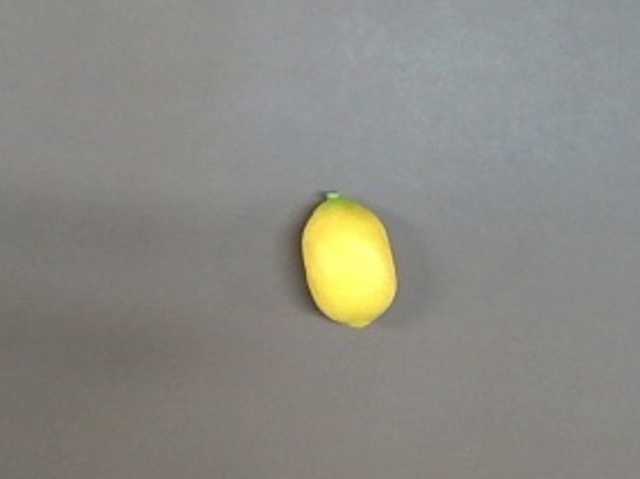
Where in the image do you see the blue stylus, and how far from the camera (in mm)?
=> I can't spot any blue stylus.
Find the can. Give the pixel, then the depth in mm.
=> The camera can't see the can from here.
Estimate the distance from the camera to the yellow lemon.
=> The camera is 563 mm from the yellow lemon.
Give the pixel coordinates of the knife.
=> I don't see the knife anywhere in the frame.
